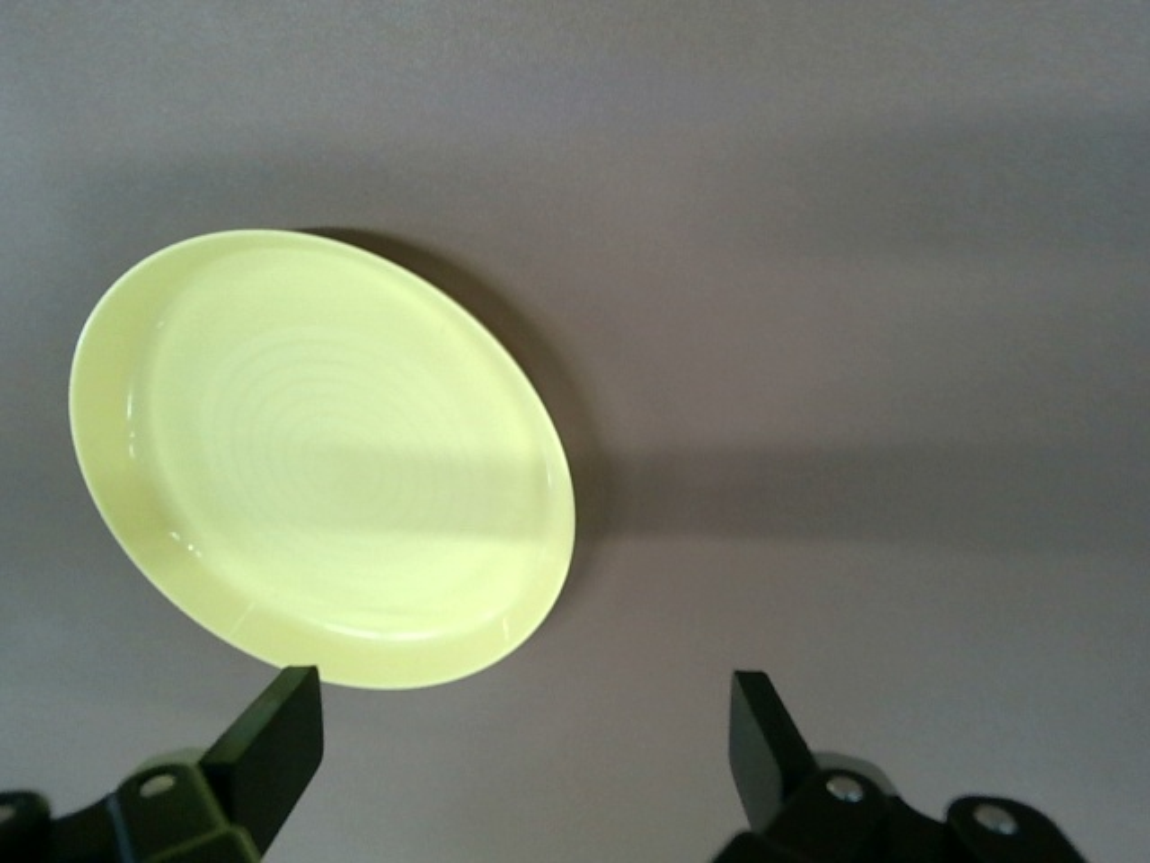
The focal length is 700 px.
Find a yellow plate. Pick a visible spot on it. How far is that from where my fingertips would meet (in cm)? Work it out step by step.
Where the fingertips would meet: pixel (533, 687), depth: about 16.4 cm
Yellow plate: pixel (317, 453), depth: about 25.8 cm
Forward = object depth - fingertip depth = 25.8 - 16.4 = 9.4 cm
Right of the fingertips: about -8.7 cm
Down from the fingertips: about -5.2 cm
Straight-line distance = sqrt(forward^2 + right^2 + down^2) = sqrt(9.4^2 + (-8.7)^2 + (-5.2)^2) = 13.8 cm
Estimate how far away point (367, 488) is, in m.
0.261
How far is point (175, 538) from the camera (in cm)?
28.0
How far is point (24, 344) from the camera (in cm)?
25.7
